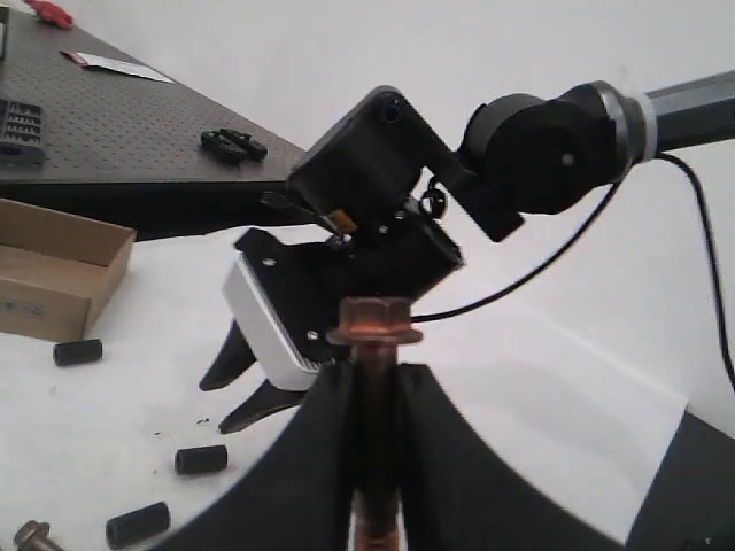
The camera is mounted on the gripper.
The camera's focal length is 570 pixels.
[request] Is the surface at x=533, y=108 less than 30 inches away from where the picture was taken?
(a) Yes
(b) No
[reply] (a) Yes
[request] Depth of the copper bolt at pixel x=370, y=327 from the viewer?
(a) 2.7 inches
(b) 1.6 inches
(c) 4.4 inches
[reply] (c) 4.4 inches
[request] What is the distance between the camera and the surface at x=680, y=390?
(a) 70.5 inches
(b) 19.1 inches
(c) 45.6 inches
(d) 29.5 inches
[reply] (d) 29.5 inches
[request] Give the depth of the surface at x=28, y=374 relative to the camera.
(a) 35.6 inches
(b) 16.8 inches
[reply] (b) 16.8 inches
[request] From where this photo was taken, how far away is the surface at x=56, y=456?
(a) 9.1 inches
(b) 3.5 inches
(c) 14.6 inches
(d) 5.7 inches
[reply] (c) 14.6 inches
[request] How much distance separates the camera from the surface at x=289, y=102?
(a) 11.7 inches
(b) 22.4 inches
(c) 6.2 inches
(d) 42.6 inches
[reply] (d) 42.6 inches
[request] The surface at x=373, y=434 is how far from the camera?
(a) 4.3 inches
(b) 2.3 inches
[reply] (a) 4.3 inches
[request] How far off is the surface at x=56, y=456 from the copper bolt at pixel x=370, y=327?
(a) 24.3 inches
(b) 4.4 inches
(c) 7.8 inches
(d) 13.8 inches
[reply] (d) 13.8 inches
